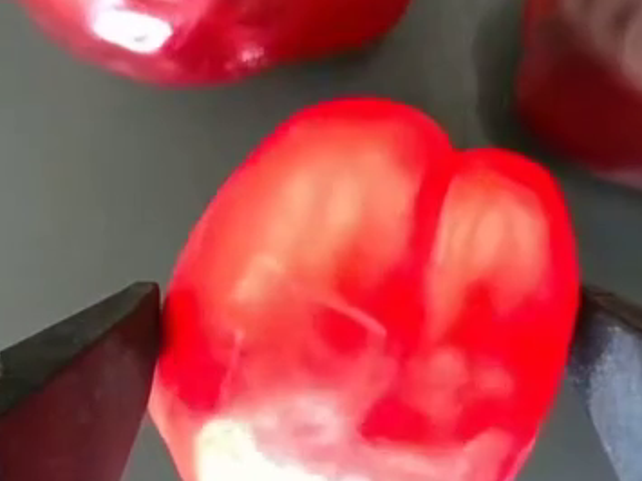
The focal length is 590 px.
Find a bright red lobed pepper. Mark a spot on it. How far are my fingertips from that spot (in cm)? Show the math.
Where the fingertips would meet: pixel (363, 306), depth ≈ 11.0 cm
Bright red lobed pepper: pixel (377, 308), depth ≈ 8.6 cm
Ahead = object depth − fingertip depth = 8.6 − 11.0 = -2.4 cm
Right of the fingertips ≈ 0.0 cm
Down from the fingertips ≈ -0.4 cm
Distance = √(ahead² + right² + down²) = √((-2.4)² + 0.0² + (-0.4)²) = 2.4 cm
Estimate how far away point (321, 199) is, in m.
0.091
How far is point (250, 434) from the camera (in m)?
0.090
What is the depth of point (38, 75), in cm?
16.2
